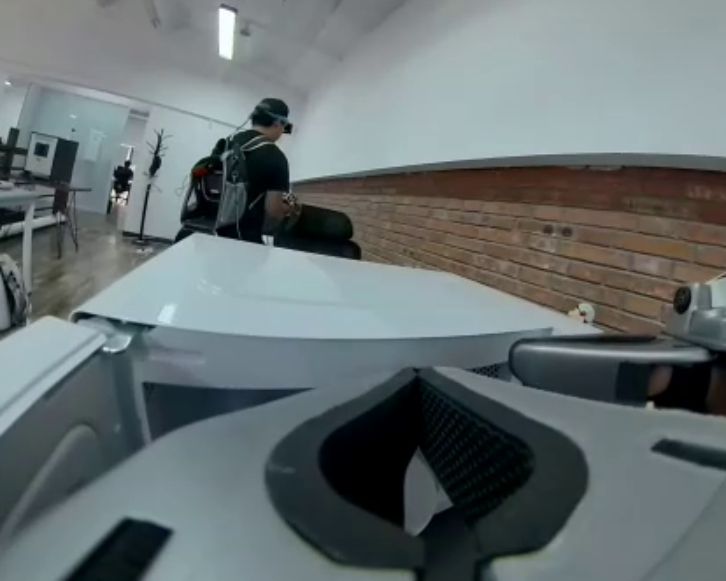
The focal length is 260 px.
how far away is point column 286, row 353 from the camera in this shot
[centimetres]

Looks like 13.9 centimetres.

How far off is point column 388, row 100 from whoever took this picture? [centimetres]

152.2 centimetres, roughly.

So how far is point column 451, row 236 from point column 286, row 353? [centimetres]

About 117.3 centimetres, straight-line.

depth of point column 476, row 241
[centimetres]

105.3 centimetres, roughly.

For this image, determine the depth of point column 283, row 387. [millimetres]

146 millimetres, roughly.

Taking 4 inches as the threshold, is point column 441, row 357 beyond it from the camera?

yep

